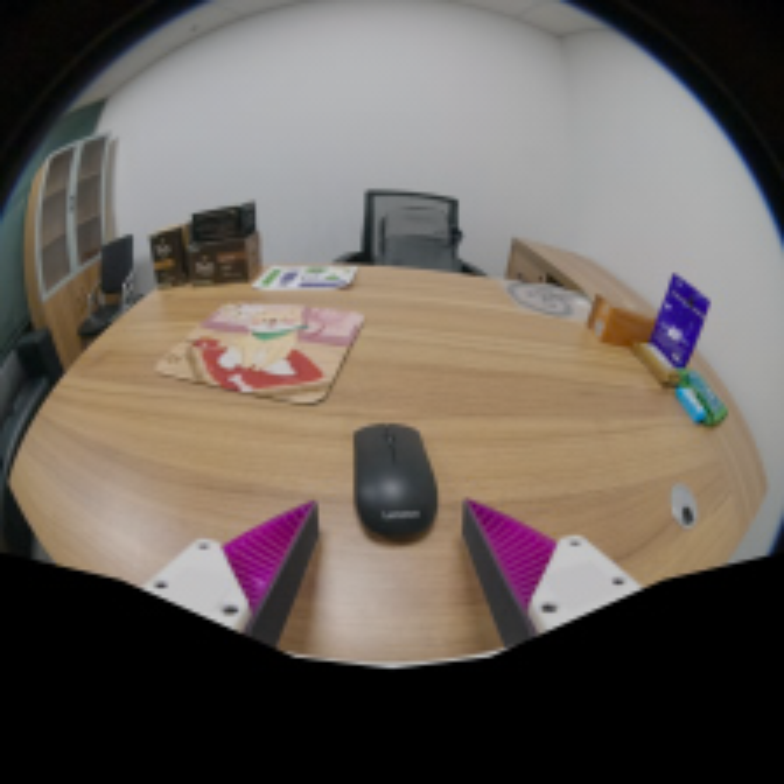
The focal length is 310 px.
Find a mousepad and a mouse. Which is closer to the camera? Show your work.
Mousepad: pixel (281, 351), depth ≈ 36.5 cm
Mouse: pixel (397, 495), depth ≈ 19.8 cm
Compare the depths: 19.8 < 36.5
Closer to the camera: mouse
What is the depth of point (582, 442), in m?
0.286
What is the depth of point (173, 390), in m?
0.298
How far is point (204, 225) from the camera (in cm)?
46.9
